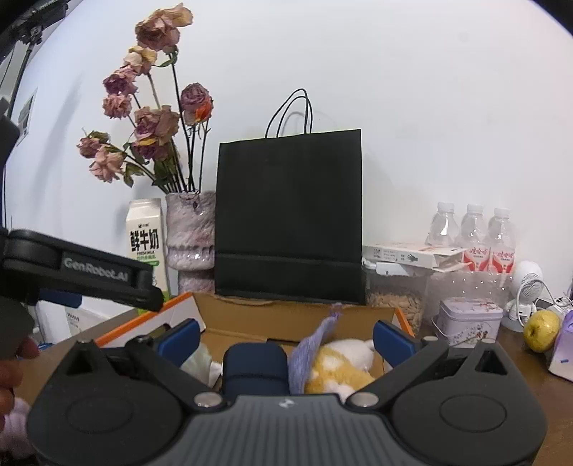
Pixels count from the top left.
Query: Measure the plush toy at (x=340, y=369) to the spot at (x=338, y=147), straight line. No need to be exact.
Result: 30 centimetres
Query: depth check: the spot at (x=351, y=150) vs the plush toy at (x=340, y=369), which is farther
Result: the spot at (x=351, y=150)
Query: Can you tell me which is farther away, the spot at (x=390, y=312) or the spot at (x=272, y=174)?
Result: the spot at (x=272, y=174)
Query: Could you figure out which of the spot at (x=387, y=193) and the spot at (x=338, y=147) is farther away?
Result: the spot at (x=387, y=193)
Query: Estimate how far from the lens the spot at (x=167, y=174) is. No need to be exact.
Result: 48 centimetres
